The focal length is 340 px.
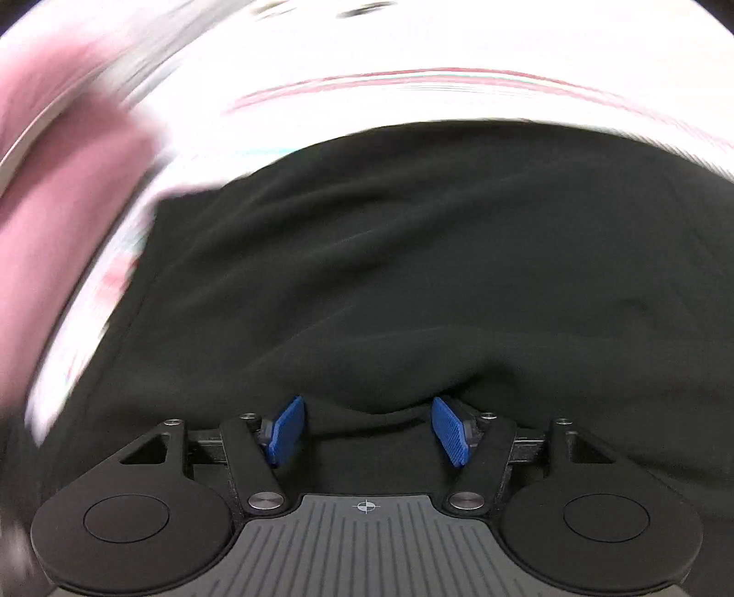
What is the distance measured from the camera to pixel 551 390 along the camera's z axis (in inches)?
4.61

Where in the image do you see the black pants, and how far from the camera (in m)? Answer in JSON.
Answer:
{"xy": [412, 257], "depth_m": 0.157}

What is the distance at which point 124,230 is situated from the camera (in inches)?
13.46

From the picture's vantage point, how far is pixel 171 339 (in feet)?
0.562

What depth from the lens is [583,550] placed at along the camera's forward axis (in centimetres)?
4.0

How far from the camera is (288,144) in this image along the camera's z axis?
30.7cm

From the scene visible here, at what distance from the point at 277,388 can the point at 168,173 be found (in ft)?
1.245

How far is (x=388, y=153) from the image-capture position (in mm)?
182

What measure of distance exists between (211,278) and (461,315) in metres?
0.136

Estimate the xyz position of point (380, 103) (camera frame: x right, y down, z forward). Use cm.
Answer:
(1.3, -21.8, 30.0)

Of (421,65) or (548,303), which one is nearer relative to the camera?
(548,303)

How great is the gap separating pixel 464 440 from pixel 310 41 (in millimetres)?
678

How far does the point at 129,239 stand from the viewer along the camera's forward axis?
1.084 feet

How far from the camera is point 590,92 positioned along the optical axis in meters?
0.242

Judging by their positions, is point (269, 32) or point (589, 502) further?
point (269, 32)

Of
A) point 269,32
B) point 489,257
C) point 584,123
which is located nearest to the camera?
point 489,257

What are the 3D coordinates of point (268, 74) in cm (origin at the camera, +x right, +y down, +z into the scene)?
(-15.9, -39.3, 43.6)

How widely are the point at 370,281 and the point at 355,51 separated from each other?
43.7 centimetres
